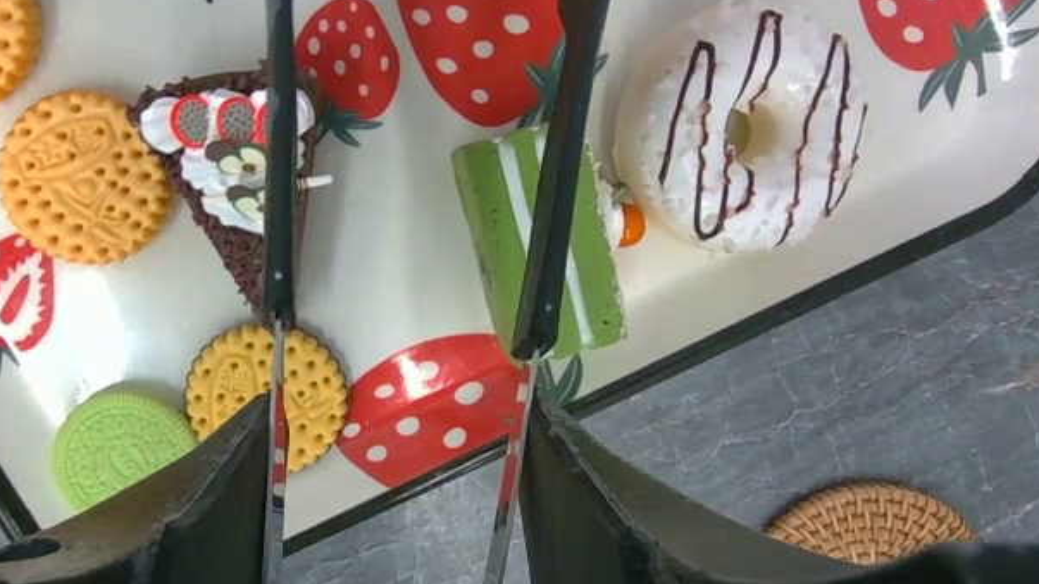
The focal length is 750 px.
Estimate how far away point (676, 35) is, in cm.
20.1
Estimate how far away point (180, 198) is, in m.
0.219
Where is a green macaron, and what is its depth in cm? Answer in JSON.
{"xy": [123, 445], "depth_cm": 22.5}
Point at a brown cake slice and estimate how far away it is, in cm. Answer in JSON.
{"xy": [217, 167], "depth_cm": 18.4}
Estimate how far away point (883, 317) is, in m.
0.247
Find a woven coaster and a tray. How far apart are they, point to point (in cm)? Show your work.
Woven coaster: pixel (869, 521), depth ≈ 25.6 cm
Tray: pixel (390, 219), depth ≈ 22.6 cm
Offset across the image ≈ 19.3 cm
Depth offset = 25.6 - 22.6 = 3.0 cm
Total distance = √(offset across the image² + depth offset²) = √(19.3² + 3.0²) = 19.5 cm
